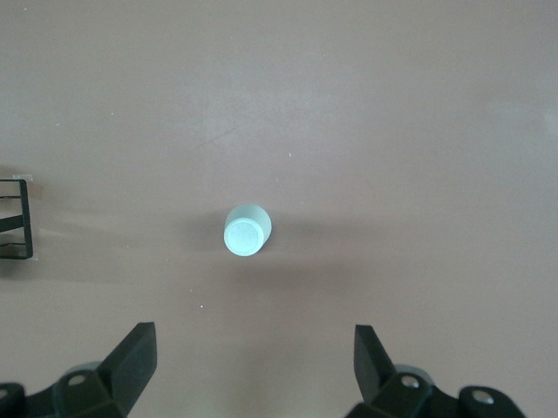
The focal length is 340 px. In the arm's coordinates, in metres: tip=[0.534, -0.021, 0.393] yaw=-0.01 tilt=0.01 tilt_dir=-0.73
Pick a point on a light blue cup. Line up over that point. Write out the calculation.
Light blue cup: at (248, 222)
Where the gripper would land: (270, 217)
Error right in the picture ~ -0.029 m
Error up in the picture ~ 0.005 m
Picture right, in the arm's axes = (cos(yaw), sin(yaw)) = (cos(-0.01), sin(-0.01)) = (1.000, -0.010)
Picture up, in the arm's axes = (-sin(yaw), cos(yaw)) = (0.010, 1.000)
Move = error right * picture right + error up * picture up = -0.029 * (1.000, -0.010) + 0.005 * (0.010, 1.000) = (-0.029, 0.005) m
Target = tip + move = (0.534, -0.021) + (-0.029, 0.005) = (0.505, -0.016) m
Distance to move = sqrt((-0.029)**2 + 0.005**2) = 0.029 m
Lined up to begin with (within 0.02 m)? 0.029 >= 0.02, so no
